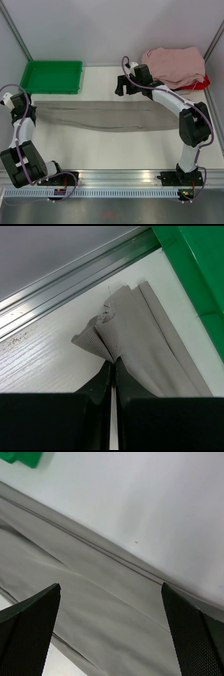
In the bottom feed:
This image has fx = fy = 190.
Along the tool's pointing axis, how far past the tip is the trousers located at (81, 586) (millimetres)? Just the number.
89
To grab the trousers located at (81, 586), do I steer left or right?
left
